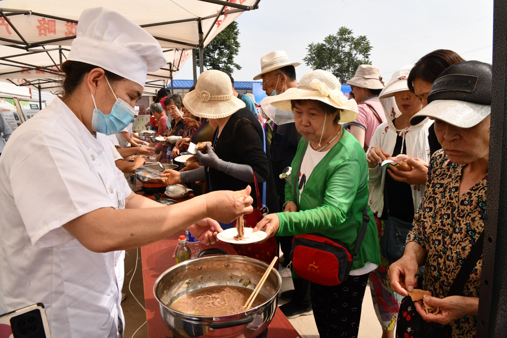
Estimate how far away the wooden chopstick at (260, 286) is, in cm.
132.3
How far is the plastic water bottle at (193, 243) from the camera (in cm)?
224.2
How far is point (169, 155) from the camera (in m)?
5.312
